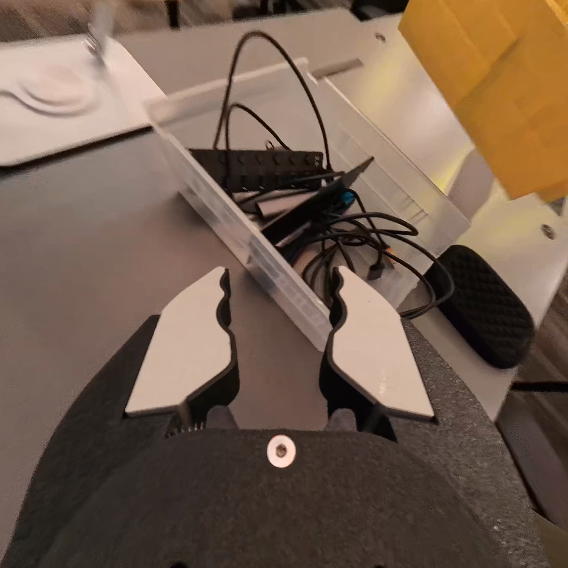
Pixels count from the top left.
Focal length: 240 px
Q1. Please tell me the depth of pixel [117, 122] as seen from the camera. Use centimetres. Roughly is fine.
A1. approximately 30 centimetres

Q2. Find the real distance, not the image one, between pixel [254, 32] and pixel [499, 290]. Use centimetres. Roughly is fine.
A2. approximately 47 centimetres

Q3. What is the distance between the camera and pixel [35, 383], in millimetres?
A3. approximately 201 millimetres

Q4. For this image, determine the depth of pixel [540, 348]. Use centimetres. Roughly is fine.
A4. approximately 135 centimetres

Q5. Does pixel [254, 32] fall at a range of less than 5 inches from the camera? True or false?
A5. false

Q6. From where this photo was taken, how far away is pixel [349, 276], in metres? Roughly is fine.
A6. approximately 0.12 metres

